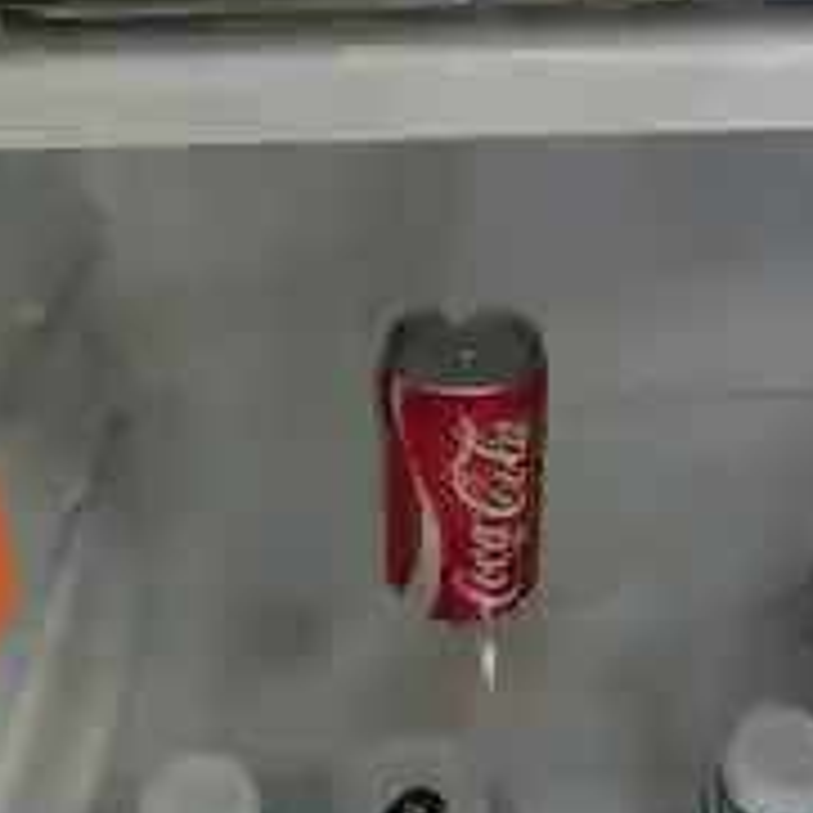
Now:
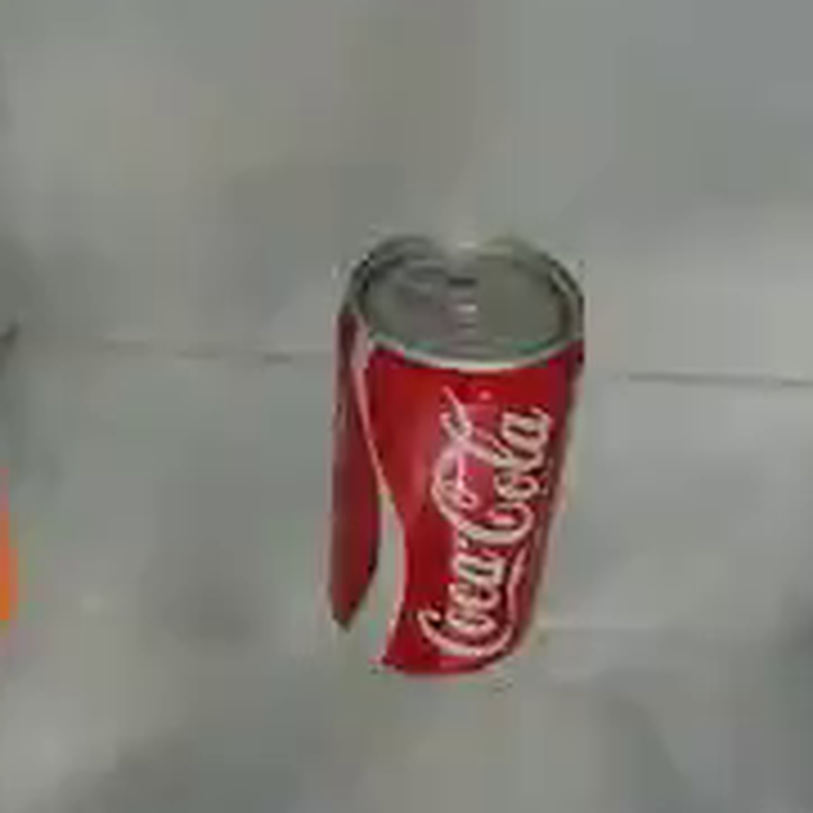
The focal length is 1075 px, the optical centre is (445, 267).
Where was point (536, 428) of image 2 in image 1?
[521, 431]
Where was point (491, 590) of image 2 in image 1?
[503, 552]
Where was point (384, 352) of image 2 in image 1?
[411, 391]
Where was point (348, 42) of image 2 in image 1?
[360, 169]
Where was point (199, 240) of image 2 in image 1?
[259, 327]
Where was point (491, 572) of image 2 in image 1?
[502, 539]
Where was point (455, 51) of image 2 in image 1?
[440, 168]
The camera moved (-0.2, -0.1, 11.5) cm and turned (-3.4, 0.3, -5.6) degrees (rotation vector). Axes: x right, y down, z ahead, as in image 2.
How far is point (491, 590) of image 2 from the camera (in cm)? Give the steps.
Match in image 1: (503, 552)
Lens distortion: small
Corrected for the turn = (503, 552) rotated by (3.4, -0.3, 5.6) degrees = (472, 489)
Disparity in y = 489 - 590 = -101 px
Pixels from centre = 489 - 267 = 222 px
Depth = (focal length * move down - pixels from centre * move ahead) / disparity = (1075 * (-0.1) - 222 * 11.5) / (-101) = (-107.5 - 2553) / (-101) = -2660.5 / (-101) = 26.3 cm
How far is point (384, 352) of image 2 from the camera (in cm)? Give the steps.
Match in image 1: (411, 391)
Lens distortion: small
Corrected for the turn = (411, 391) rotated by (3.4, -0.3, 5.6) degrees = (397, 323)
Disparity in y = 323 - 352 = -29 px
Pixels from centre = 323 - 267 = 56 px
Depth = (focal length * move down - pixels from centre * move ahead) / disparity = (1075 * (-0.1) - 56 * 11.5) / (-29) = (-107.5 - 644) / (-29) = -751.5 / (-29) = 25.9 cm
